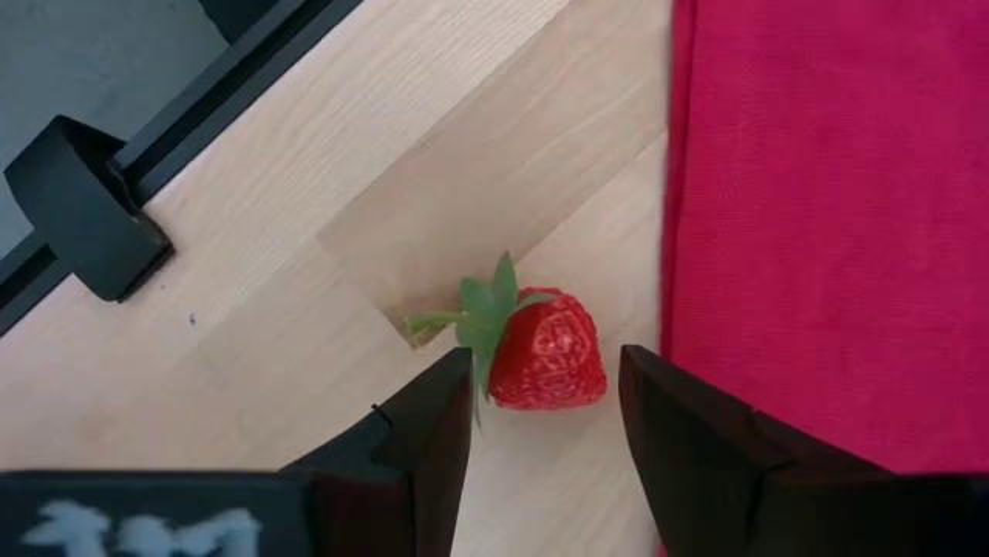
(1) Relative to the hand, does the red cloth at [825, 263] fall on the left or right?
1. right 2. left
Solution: 1. right
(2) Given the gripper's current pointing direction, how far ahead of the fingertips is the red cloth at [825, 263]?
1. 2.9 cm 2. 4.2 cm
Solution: 1. 2.9 cm
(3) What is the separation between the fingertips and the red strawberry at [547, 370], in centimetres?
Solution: 0.1 cm
